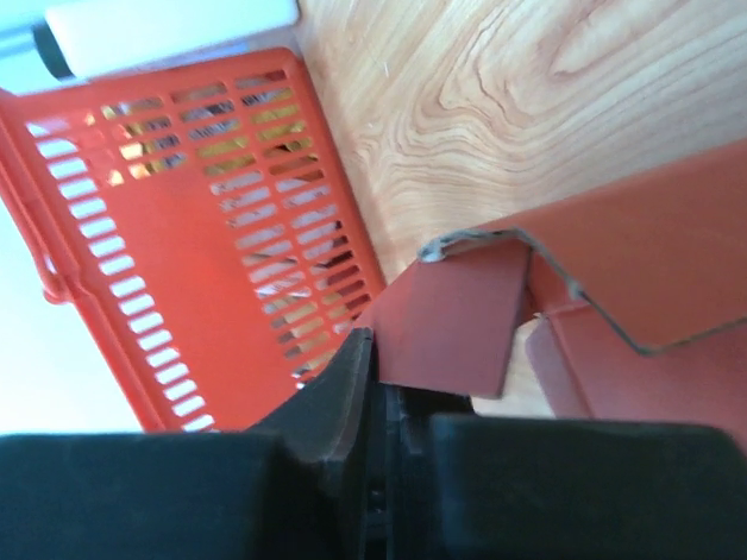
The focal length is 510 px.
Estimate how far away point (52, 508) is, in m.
0.031
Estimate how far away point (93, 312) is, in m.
0.378
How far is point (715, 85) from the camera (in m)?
0.110
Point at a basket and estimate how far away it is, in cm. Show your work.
Position in the image: (167, 175)
Edges: (43, 281), (342, 170)
Apparent size = sqrt((342 - 43)^2 + (281 - 170)^2) = 319 px
True size: about 24.4 cm
Distance = focal length * true size / apparent size = 510 * 24.4 / 319 = 39.0 cm
